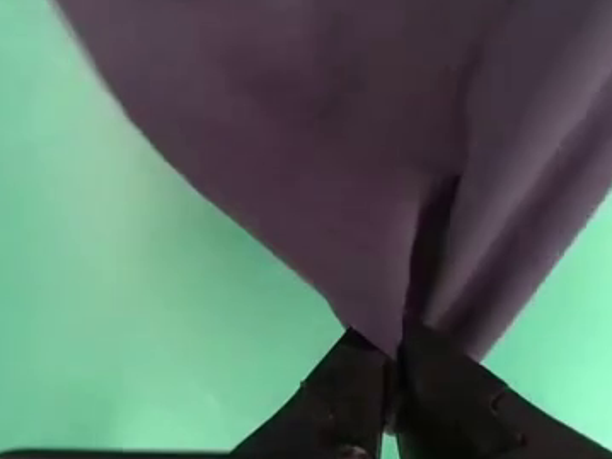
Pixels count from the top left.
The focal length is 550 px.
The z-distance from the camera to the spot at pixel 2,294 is 200 mm.
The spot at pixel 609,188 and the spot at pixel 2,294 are 230 mm apart.
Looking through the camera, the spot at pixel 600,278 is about 223 mm away.
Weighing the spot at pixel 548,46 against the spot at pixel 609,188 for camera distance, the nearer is the spot at pixel 548,46.
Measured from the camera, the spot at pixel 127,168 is 196 mm away.
